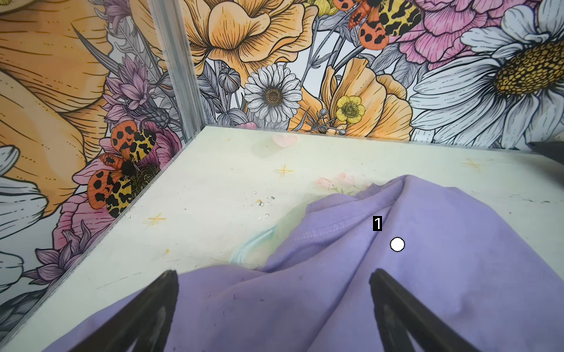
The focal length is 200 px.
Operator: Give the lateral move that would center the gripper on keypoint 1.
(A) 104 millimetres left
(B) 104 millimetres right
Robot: (B) 104 millimetres right
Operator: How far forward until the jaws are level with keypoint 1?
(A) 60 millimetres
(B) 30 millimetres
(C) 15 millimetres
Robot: (A) 60 millimetres
